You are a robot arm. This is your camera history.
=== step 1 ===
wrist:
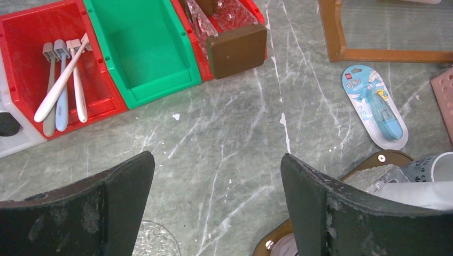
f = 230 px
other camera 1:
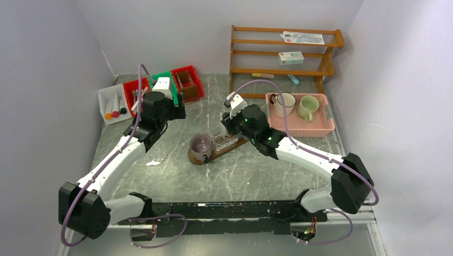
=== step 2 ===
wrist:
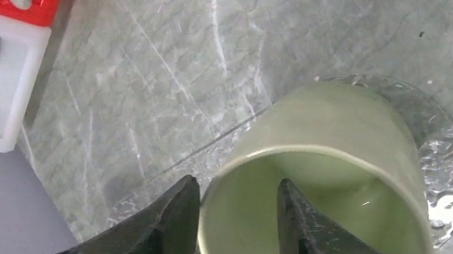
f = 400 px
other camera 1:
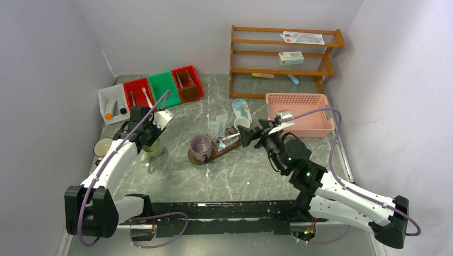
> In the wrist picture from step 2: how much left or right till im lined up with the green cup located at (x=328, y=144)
Should be 2.9 cm right.
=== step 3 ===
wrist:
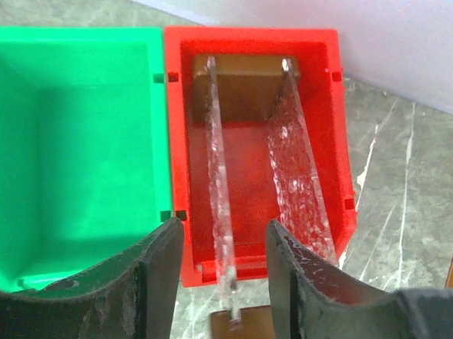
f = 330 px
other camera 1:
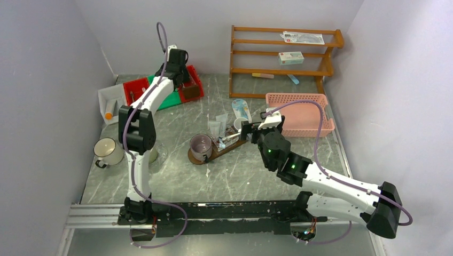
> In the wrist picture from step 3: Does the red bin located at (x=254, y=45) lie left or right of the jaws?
Looks like right.
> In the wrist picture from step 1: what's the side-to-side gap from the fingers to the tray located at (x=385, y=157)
About 25.3 cm right.
